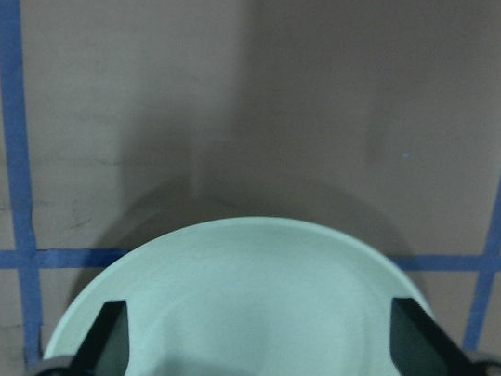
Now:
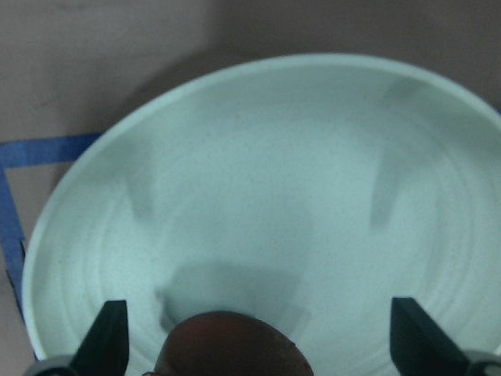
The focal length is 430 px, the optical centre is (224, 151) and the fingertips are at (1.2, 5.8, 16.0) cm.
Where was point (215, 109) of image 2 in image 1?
[199, 242]
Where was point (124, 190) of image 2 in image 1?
[126, 294]
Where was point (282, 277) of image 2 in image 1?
[241, 374]
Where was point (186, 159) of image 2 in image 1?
[175, 274]
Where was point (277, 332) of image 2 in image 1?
out of view
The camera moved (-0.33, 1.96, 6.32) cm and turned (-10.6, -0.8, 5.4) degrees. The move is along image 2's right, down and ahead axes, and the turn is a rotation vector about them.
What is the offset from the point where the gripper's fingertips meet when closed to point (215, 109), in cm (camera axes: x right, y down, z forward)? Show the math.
Match in image 1: (199, 242)
Lens distortion: small
Corrected for the turn = (199, 242) rotated by (10.6, 0.8, -5.4) degrees = (210, 163)
Parallax in y = 163 - 109 = 54 px
Pixels from centre = 163 - 151 = 12 px
Depth = (focal length * move down - pixels from centre * move ahead) / parallax = (430 * 1.96 - 12 * 6.32) / 54 = (842.8 - 75.84) / 54 = 766.96 / 54 = 14.2 cm
Right of the camera = (x - centre x) * depth / focal length = (215 - 224) * 14.2 / 430 = -0.3 cm
Down from the camera = (y - centre y) * depth / focal length = (109 - 151) * 14.2 / 430 = -1.4 cm
From the fingertips = (right, down, depth) - fingertips = (-0.3, -1.4, 14.2) - (1.2, 5.8, 16.0) = (-1.5, -7.2, -1.8) cm
Is that point where the fingertips would close? no
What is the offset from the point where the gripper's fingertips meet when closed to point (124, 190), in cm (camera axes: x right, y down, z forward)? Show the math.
Match in image 1: (126, 294)
Lens distortion: small
Corrected for the turn = (126, 294) rotated by (10.6, 0.8, -5.4) degrees = (146, 217)
Parallax in y = 217 - 190 = 27 px
Pixels from centre = 217 - 151 = 66 px
Depth = (focal length * move down - pixels from centre * move ahead) / parallax = (430 * 1.96 - 66 * 6.32) / 27 = (842.8 - 417.12) / 27 = 425.68 / 27 = 15.8 cm
Right of the camera = (x - centre x) * depth / focal length = (124 - 224) * 15.8 / 430 = -3.7 cm
Down from the camera = (y - centre y) * depth / focal length = (190 - 151) * 15.8 / 430 = 1.4 cm
From the fingertips = (right, down, depth) - fingertips = (-3.7, 1.4, 15.8) - (1.2, 5.8, 16.0) = (-4.9, -4.4, -0.2) cm
Is that point where the fingertips would close? no
